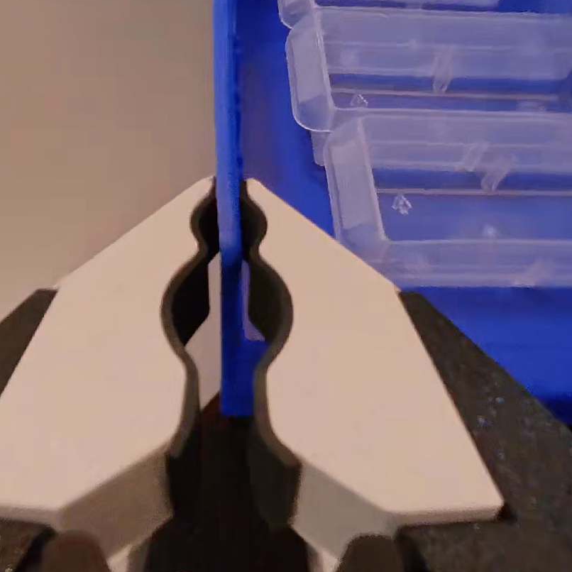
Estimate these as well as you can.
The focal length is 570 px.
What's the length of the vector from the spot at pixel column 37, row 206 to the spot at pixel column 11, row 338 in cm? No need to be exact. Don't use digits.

sixteen centimetres

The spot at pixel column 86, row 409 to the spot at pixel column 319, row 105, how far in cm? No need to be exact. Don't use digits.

eighteen centimetres

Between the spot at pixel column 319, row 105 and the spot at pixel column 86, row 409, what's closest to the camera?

the spot at pixel column 86, row 409

